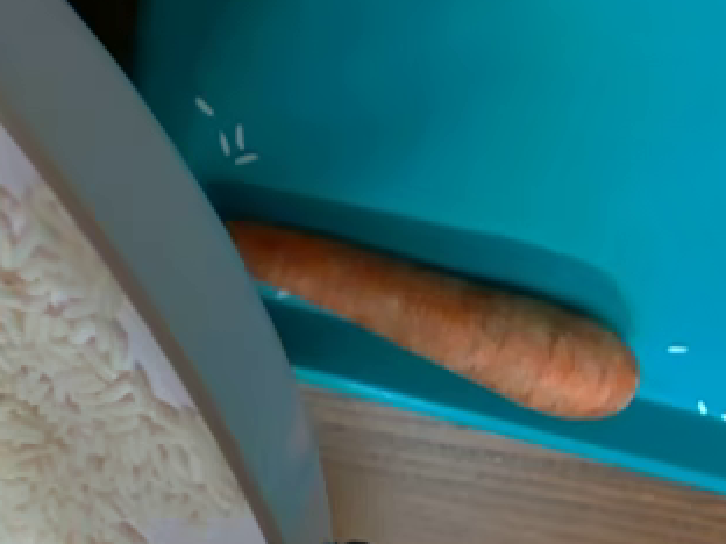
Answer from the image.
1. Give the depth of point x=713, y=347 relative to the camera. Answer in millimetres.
About 220 millimetres
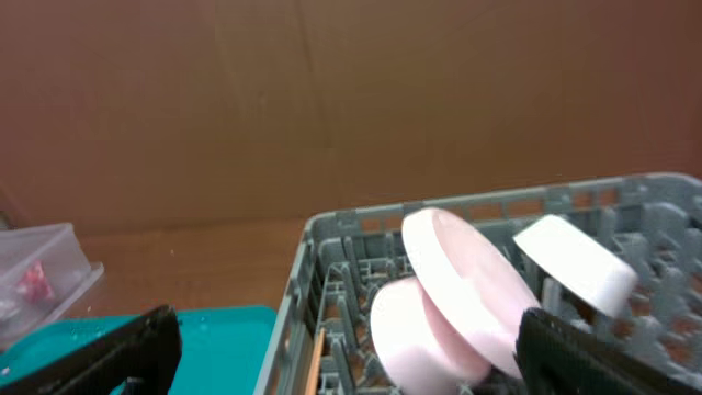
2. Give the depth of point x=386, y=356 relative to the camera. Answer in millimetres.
About 295 millimetres
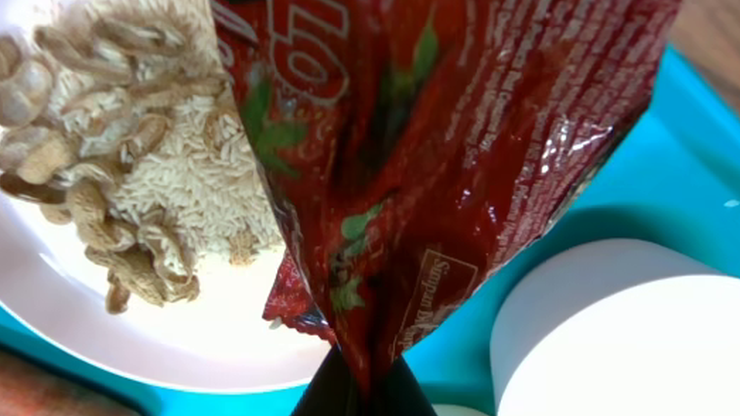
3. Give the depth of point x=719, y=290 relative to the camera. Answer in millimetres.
About 158 millimetres
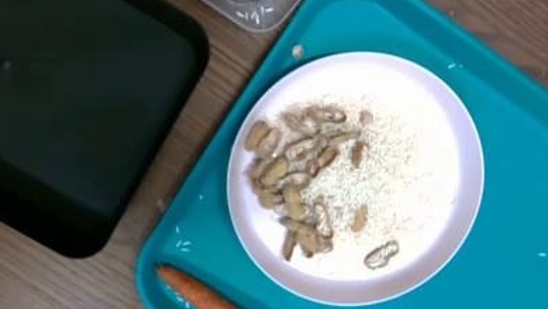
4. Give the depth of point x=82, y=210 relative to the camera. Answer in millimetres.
About 337 millimetres
